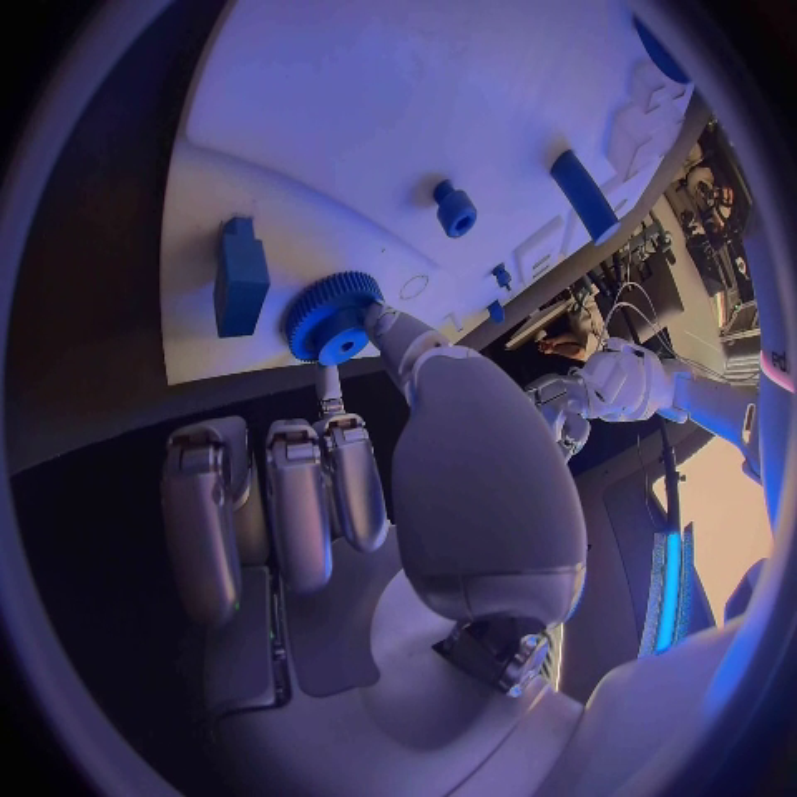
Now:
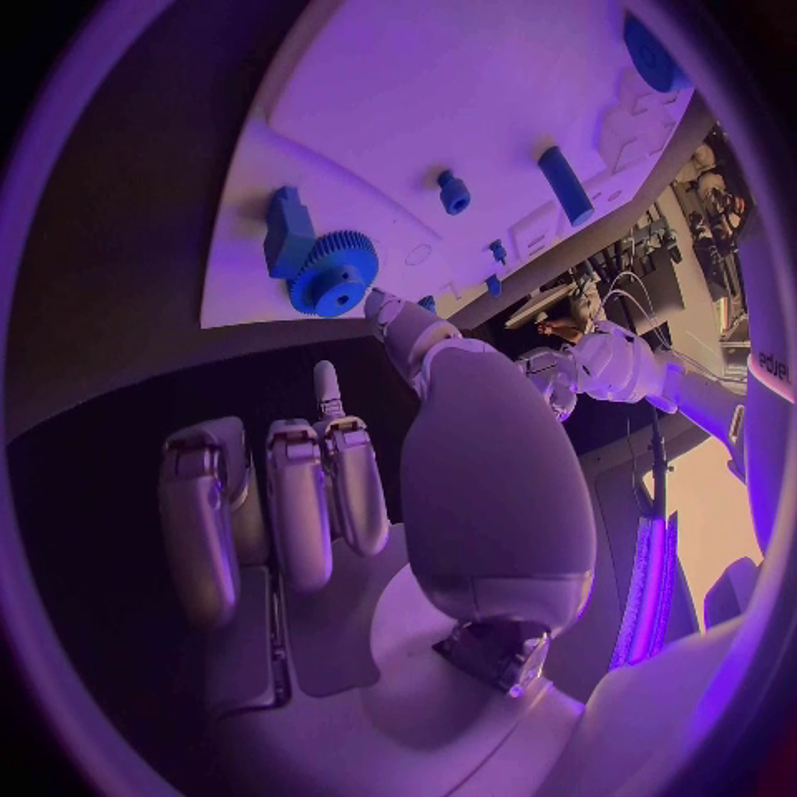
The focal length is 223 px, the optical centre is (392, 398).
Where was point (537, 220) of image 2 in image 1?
[542, 239]
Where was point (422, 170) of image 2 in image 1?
[412, 183]
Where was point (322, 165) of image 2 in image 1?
[282, 185]
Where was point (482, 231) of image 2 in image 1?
[485, 256]
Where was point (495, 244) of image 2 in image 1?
[498, 269]
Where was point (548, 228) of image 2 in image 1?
[554, 246]
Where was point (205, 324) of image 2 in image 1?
[174, 379]
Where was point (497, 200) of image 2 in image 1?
[502, 218]
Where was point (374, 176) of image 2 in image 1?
[348, 194]
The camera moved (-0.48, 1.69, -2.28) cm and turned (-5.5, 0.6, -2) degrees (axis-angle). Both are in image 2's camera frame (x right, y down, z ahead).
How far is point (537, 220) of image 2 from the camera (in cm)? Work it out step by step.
Same point in image 1: (542, 239)
Lens distortion: too large to triangulate
Depth by eye ≈ 16.6 cm
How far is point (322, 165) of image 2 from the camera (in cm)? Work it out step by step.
Same point in image 1: (282, 185)
Lens distortion: too large to triangulate
Depth by eye ≈ 7.1 cm
